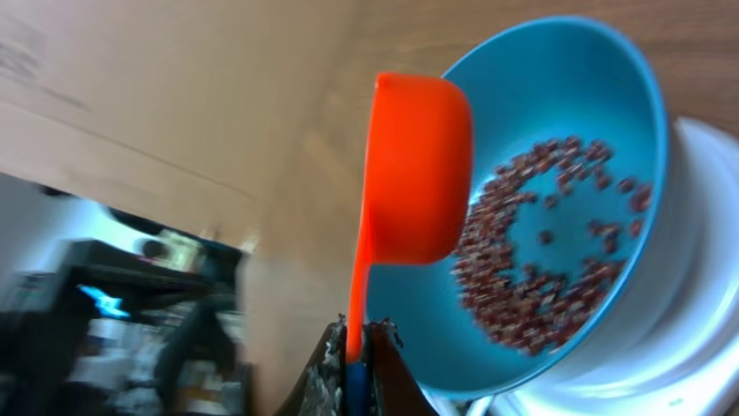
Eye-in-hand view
Left/right offset of the blue bowl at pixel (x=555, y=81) with respect to the end effector?
[a] left: 0.093 m [b] right: 0.093 m

b

The orange scoop sits on which side of the fingers, left or right?
[a] right [b] left

a

to reach the white scale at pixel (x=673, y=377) do the jaws go right?
[a] Yes [b] No

a

Would the gripper still be short of the blue bowl after advancing 0.3 m in the direction it points?
[a] Yes [b] No

b

